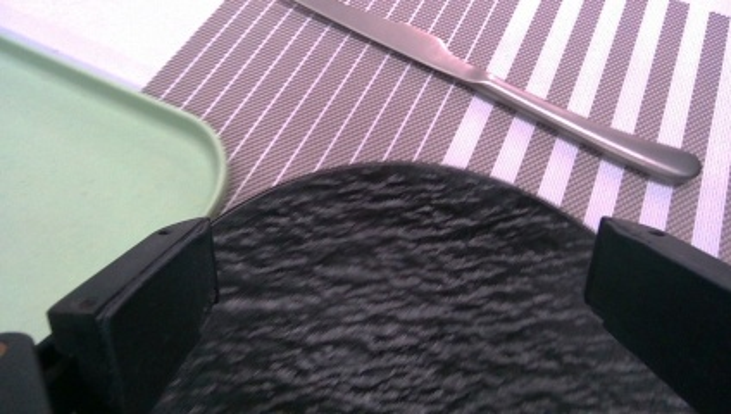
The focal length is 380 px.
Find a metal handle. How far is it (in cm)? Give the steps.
Position in the image: (671, 164)
Edges: (469, 85), (695, 174)
Apparent size = sqrt((695 - 469)^2 + (174 - 85)^2) = 243 px
Actual size: about 11.2 cm
Depth = focal length * actual size / apparent size = 380 * 11.2 / 243 = 17.5 cm
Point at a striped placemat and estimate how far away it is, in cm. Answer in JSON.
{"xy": [316, 102], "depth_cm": 18.8}
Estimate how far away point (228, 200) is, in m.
0.165
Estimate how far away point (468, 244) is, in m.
0.143
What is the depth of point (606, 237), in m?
0.086
